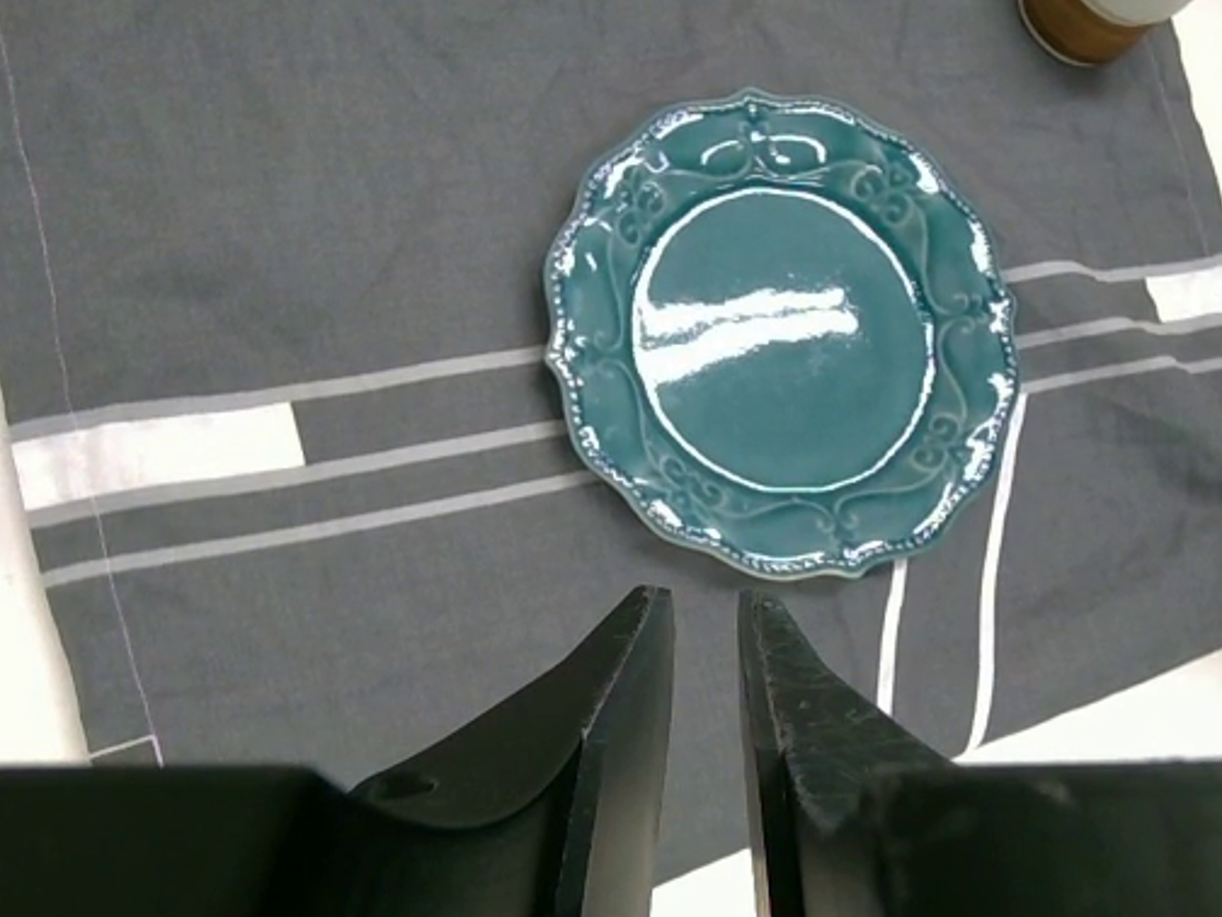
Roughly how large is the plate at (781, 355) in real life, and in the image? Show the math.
Actual size ≈ 20.2 cm
Edge pixels: (781, 98), (781, 576)
Apparent size = 576 - 98 = 478 px
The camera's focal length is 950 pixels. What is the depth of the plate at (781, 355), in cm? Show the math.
Distance = focal length × actual size / apparent size = 950 × 20.2 / 478 = 40.1 cm
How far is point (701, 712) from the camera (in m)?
0.377
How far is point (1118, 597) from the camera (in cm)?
43.7
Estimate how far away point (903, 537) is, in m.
0.395
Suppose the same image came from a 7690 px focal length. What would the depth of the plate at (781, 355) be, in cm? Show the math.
Distance = focal length × actual size / apparent size = 7690 × 20.2 / 478 = 325.0 cm
